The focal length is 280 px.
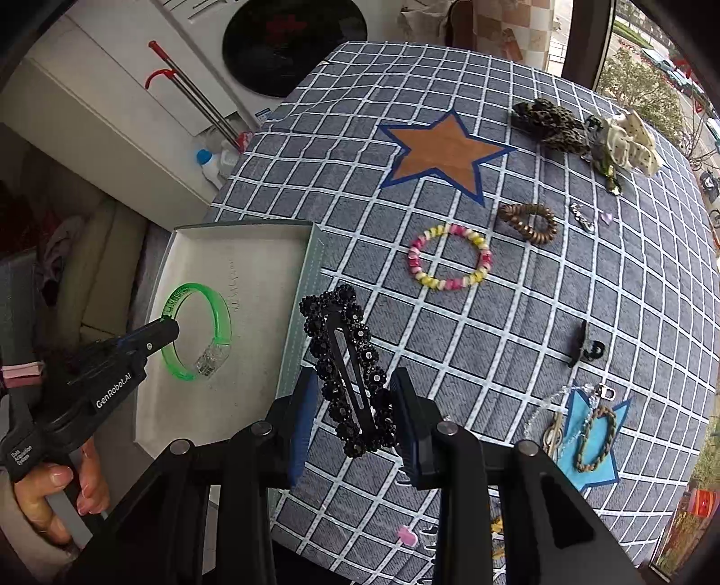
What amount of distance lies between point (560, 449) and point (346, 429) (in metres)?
0.20

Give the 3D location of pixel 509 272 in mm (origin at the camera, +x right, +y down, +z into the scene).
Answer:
(139, -31, 216)

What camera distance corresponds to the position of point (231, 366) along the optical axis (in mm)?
260

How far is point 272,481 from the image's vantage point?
6.1cm

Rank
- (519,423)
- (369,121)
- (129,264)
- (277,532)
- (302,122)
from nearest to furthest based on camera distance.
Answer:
(519,423) < (277,532) < (369,121) < (302,122) < (129,264)

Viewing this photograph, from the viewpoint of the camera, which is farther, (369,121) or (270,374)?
(369,121)

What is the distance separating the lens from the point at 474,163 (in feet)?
0.82

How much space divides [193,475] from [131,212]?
57.69 inches

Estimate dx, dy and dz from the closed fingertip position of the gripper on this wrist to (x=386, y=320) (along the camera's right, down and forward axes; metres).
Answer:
(0.028, -0.025, 0.107)

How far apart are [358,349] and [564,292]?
0.682 feet

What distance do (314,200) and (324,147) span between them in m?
0.08

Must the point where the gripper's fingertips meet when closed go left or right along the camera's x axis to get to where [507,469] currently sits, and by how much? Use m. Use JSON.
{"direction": "right", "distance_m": 0.043}

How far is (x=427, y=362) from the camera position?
219 millimetres

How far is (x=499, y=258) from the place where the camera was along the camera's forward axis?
8.75 inches

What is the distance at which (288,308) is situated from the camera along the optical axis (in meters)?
0.26

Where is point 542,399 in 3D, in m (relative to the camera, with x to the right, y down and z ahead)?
(0.161, 0.078, 0.185)

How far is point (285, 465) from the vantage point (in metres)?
0.06

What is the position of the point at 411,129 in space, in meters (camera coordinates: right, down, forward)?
(0.070, -0.213, 0.279)

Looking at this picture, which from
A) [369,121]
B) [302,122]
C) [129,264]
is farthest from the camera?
[129,264]

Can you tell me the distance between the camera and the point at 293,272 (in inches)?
10.47

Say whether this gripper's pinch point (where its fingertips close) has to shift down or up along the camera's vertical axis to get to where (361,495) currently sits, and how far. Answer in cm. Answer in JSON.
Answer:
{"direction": "down", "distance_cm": 13.0}

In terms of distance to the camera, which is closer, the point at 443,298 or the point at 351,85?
the point at 443,298

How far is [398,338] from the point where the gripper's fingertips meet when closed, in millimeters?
108

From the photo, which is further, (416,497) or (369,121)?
(369,121)

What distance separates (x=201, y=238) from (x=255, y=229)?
3.87 inches

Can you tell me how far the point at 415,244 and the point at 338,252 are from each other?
0.242 feet

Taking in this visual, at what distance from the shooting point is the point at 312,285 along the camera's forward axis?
0.25 metres
